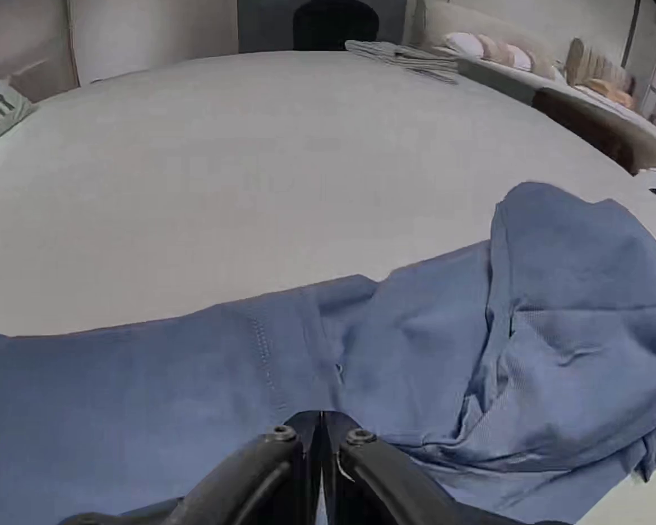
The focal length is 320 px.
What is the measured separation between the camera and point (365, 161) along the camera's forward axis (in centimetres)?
29.9

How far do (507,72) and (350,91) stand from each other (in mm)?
1832

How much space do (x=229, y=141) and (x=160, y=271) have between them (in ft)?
0.655

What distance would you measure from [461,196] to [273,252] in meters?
0.179

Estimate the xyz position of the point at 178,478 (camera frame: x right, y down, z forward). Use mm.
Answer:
(-62, 87, 101)

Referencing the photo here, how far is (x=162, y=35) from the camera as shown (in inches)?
72.58

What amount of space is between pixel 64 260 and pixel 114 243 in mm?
44

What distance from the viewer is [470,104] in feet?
1.843

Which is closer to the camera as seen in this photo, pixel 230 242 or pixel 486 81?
pixel 230 242

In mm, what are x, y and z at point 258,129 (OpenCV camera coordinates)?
(-82, -160, 356)

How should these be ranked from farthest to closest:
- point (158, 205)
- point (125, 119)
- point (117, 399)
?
1. point (125, 119)
2. point (158, 205)
3. point (117, 399)

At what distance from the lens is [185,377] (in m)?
0.129

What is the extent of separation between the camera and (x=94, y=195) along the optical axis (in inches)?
9.74

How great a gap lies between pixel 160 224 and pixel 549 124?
2.636 feet

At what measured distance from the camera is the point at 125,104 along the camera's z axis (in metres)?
0.503

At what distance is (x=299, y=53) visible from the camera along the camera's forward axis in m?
0.956

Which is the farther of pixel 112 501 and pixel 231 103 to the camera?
pixel 231 103

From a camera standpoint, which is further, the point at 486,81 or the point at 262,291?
the point at 486,81

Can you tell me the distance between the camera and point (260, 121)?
1.236ft

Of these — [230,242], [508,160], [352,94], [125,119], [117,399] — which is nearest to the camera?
[117,399]

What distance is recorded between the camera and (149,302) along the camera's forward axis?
164mm

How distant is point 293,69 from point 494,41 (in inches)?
102.82

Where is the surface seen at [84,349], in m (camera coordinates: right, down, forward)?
(-0.131, 0.045, 0.135)
